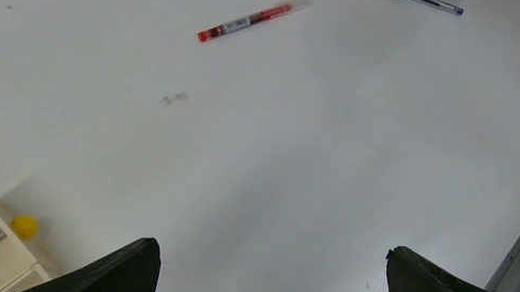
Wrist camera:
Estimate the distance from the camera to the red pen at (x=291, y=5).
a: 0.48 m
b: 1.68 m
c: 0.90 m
a
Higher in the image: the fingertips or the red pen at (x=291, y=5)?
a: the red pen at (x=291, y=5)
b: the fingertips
a
